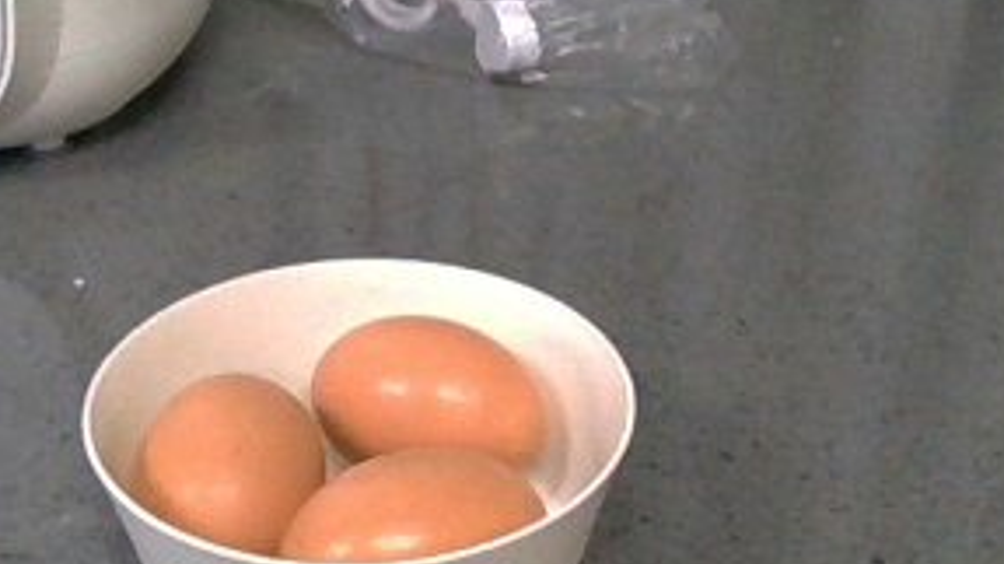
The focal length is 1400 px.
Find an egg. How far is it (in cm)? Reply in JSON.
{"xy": [425, 502], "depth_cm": 27.7}
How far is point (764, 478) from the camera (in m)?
0.357
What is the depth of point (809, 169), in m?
0.525
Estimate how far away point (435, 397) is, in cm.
32.2
